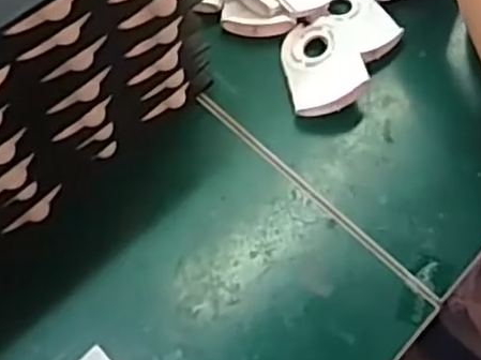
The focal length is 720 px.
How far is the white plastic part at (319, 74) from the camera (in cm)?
55.6
